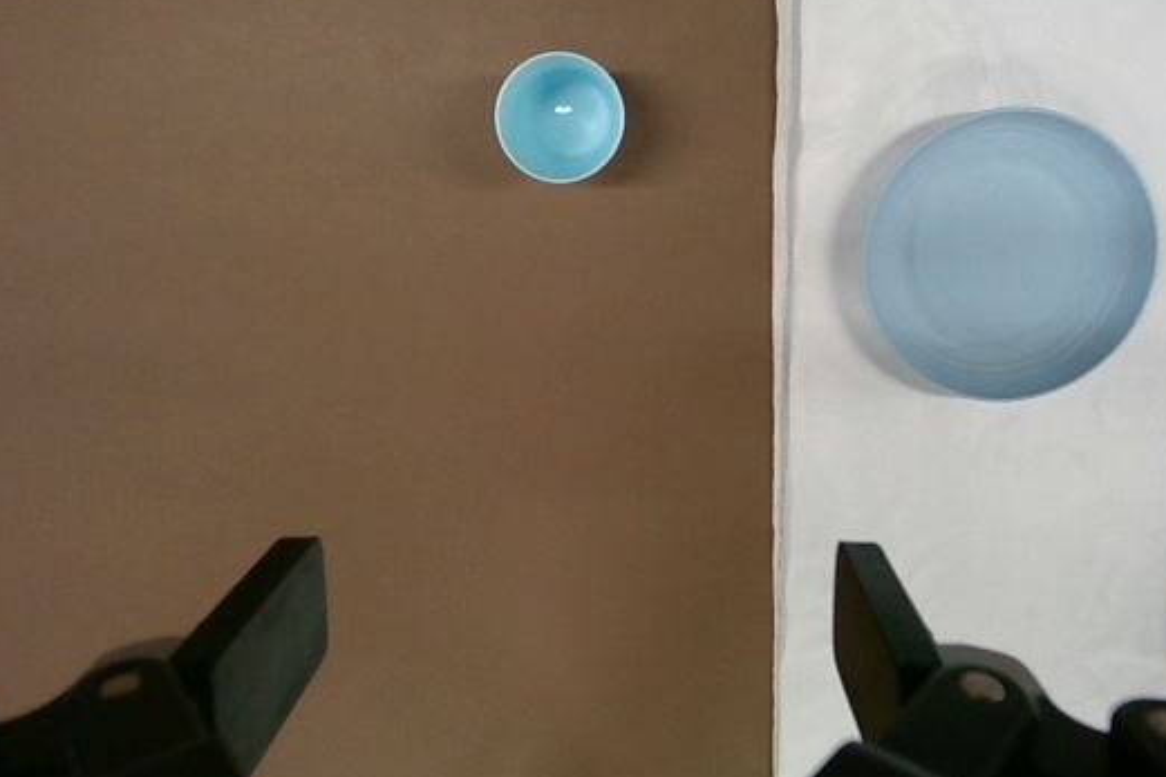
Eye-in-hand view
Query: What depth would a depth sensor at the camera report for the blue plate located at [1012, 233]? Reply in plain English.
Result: Roughly 23.2 inches from the viewpoint.
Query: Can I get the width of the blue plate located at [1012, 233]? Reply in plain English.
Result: It measures about 7.8 inches.
